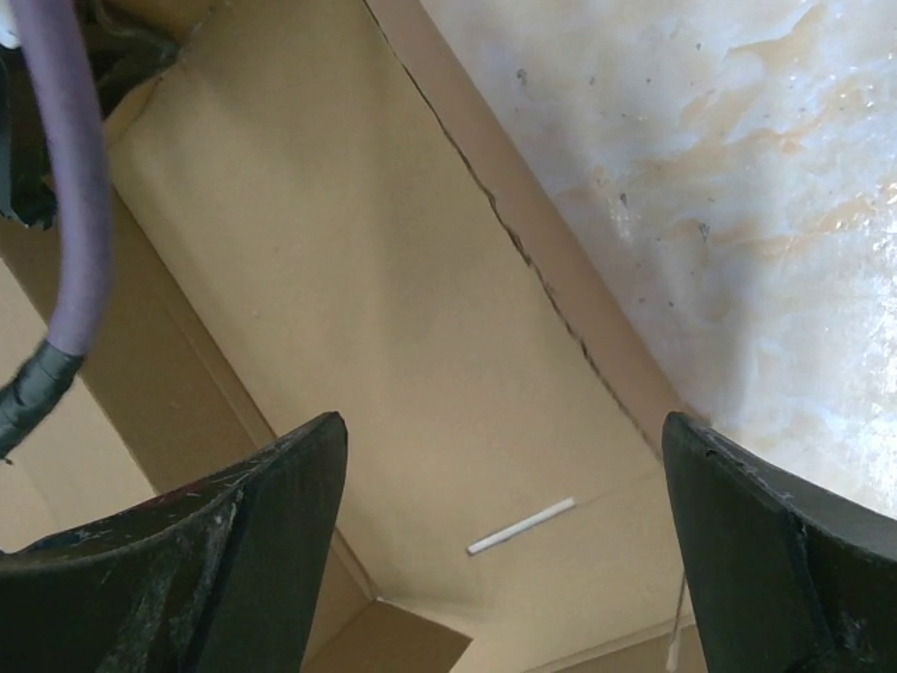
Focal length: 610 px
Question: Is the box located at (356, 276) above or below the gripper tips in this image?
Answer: The box located at (356, 276) appears above the gripper tips in the image.

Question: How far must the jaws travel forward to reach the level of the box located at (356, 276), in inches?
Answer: Close to 4.2 in.

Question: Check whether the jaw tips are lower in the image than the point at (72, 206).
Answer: Yes.

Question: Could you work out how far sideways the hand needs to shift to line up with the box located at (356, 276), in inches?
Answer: For the box located at (356, 276): 2.6 in to the left.

